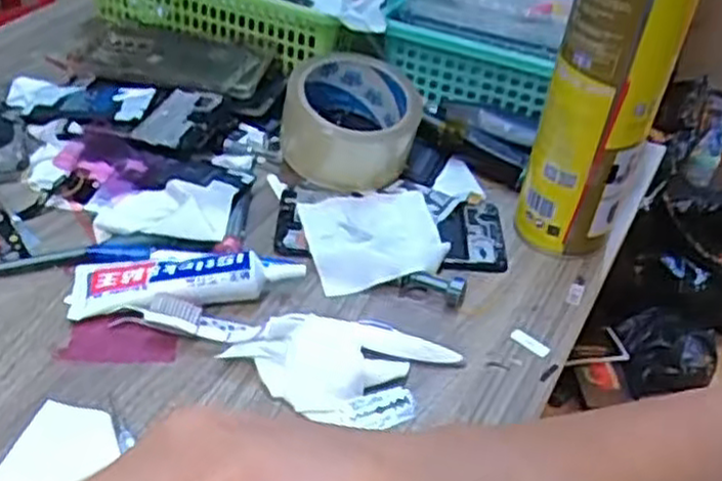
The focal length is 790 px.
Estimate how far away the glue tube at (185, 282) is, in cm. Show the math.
Opposite edges: (64, 298), (306, 269)
Physical size ≈ 15.0 cm
Size in pixels = √((306 - 64)² + (298 - 269)²) = 244 px
Depth = focal length × physical size / size in pixels = 790 × 15.0 / 244 = 48.6 cm
